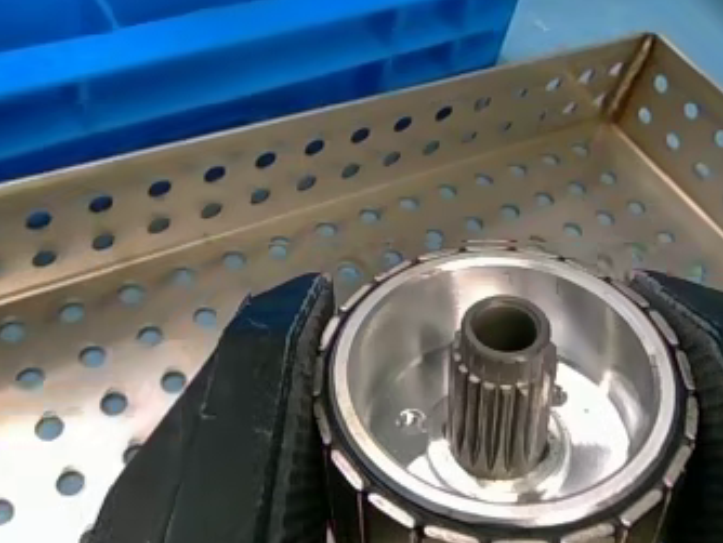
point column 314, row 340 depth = 8.4 centimeters
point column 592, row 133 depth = 30.0 centimeters
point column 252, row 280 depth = 23.0 centimeters
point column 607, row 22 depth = 35.2 centimeters
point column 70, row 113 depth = 19.8 centimeters
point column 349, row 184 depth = 25.3 centimeters
